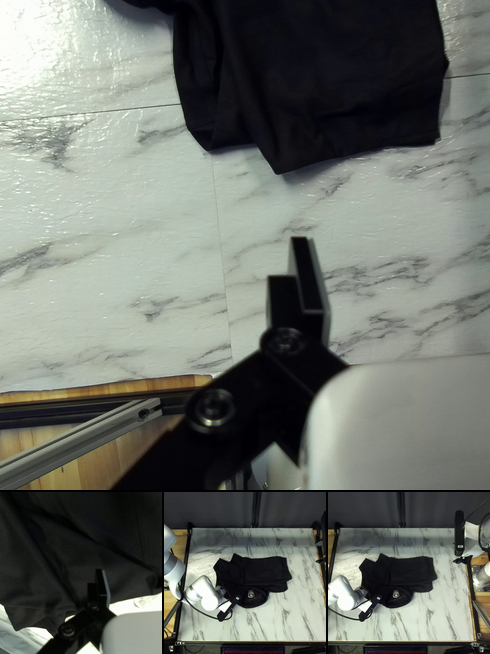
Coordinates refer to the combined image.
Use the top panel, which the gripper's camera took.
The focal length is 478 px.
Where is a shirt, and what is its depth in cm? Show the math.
Location: (331, 82)
Edges: (177, 86), (442, 86)
Apparent span = 442 − 177 = 265 px
True span ≈ 24.8 cm
Depth = focal length × true span ÷ apparent span = 478 × 24.8 ÷ 265 = 44.7 cm
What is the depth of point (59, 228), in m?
0.472
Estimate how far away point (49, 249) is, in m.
0.475
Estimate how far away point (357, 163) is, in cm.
46.4
